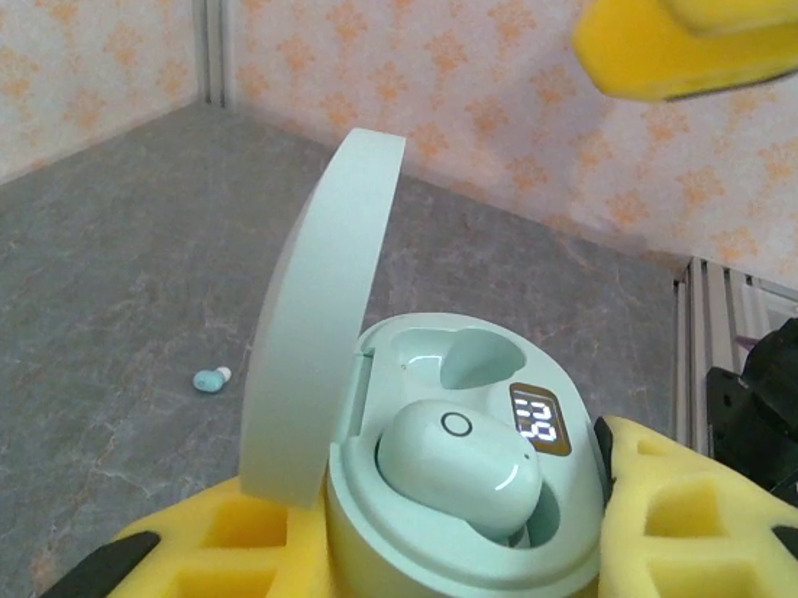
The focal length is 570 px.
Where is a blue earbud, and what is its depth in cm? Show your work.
Position in the image: (212, 375)
Endpoints: (193, 380), (229, 380)
Apparent size = 229 − 193 = 36 px
Physical size ≈ 2.6 cm
Depth = focal length × physical size / apparent size = 570 × 2.6 / 36 = 41.2 cm
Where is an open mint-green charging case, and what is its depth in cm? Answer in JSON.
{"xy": [420, 536], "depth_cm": 6.3}
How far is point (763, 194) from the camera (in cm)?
68.7
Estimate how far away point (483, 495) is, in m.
0.066
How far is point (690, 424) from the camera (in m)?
0.516
